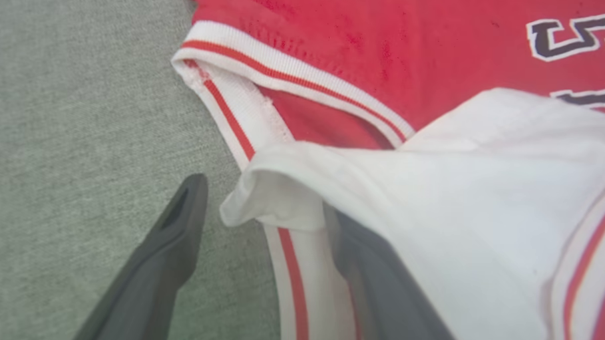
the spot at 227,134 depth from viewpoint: 12.4cm
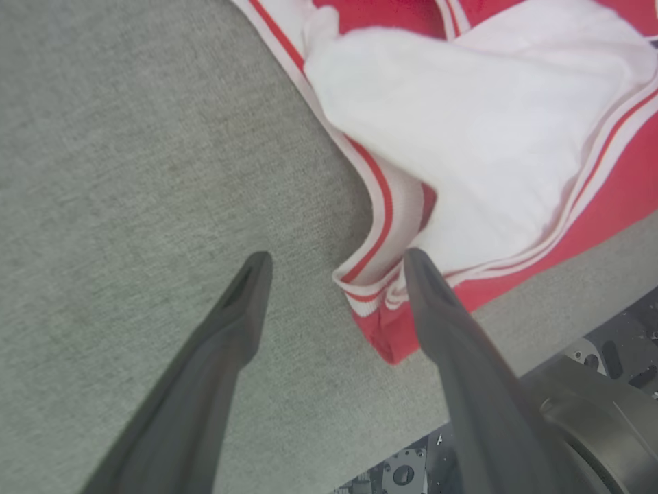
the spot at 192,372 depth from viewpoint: 6.9cm
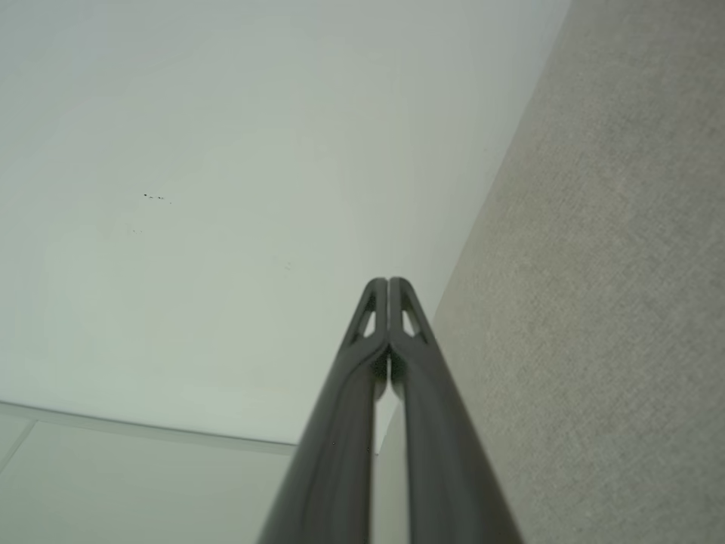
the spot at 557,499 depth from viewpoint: 20.0cm
